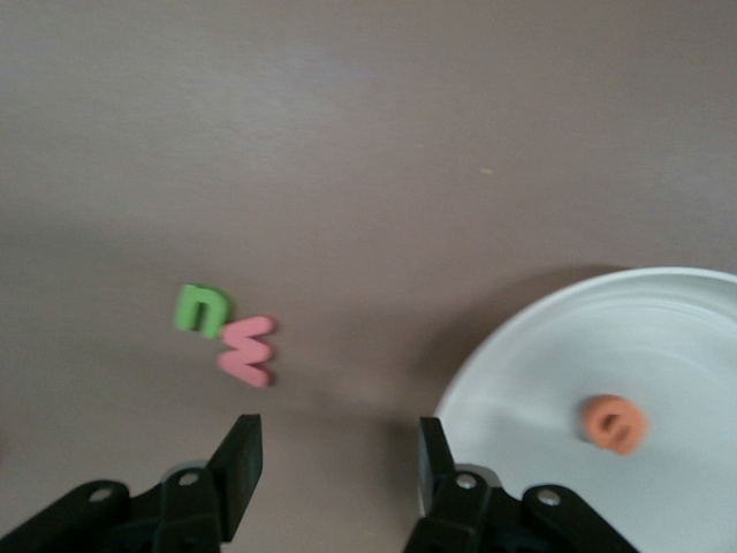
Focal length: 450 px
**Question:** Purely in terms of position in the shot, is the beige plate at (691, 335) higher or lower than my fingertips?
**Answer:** higher

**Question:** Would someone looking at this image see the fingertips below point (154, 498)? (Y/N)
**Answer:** N

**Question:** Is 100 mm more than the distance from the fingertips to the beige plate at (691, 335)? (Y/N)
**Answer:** N

